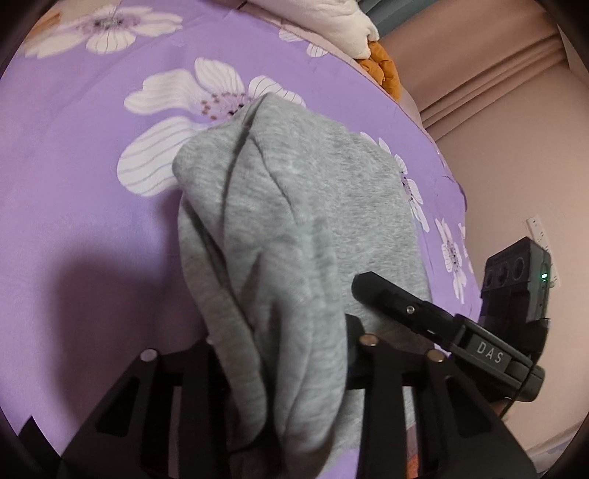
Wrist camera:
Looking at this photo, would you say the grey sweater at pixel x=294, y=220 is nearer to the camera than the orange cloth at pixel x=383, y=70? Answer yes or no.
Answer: Yes
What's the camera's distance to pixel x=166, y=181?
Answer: 0.121 m
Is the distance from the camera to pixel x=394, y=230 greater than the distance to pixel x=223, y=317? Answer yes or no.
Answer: Yes
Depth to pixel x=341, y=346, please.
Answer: 0.070 m
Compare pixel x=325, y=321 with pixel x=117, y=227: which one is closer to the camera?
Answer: Pixel x=325, y=321
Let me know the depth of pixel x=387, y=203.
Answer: 0.162 m
